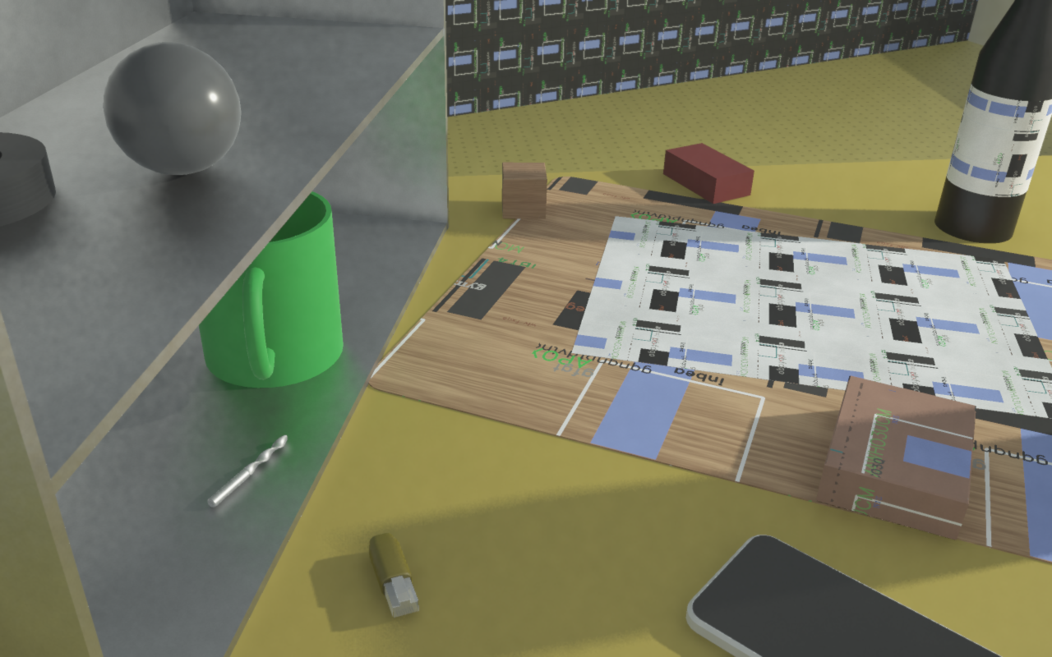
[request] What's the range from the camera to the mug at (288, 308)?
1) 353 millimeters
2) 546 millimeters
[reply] 2
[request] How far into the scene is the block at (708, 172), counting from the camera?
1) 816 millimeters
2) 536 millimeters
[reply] 1
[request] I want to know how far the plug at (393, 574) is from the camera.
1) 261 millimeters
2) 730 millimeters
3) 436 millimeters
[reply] 3
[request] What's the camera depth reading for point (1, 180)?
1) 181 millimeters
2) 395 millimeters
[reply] 2
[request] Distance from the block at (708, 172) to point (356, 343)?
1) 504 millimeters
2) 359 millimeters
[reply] 2
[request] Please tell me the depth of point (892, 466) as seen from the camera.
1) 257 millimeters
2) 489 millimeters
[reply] 2
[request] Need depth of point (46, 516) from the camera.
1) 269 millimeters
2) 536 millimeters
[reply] 1
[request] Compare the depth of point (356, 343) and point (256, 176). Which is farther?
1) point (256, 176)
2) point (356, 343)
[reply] 2
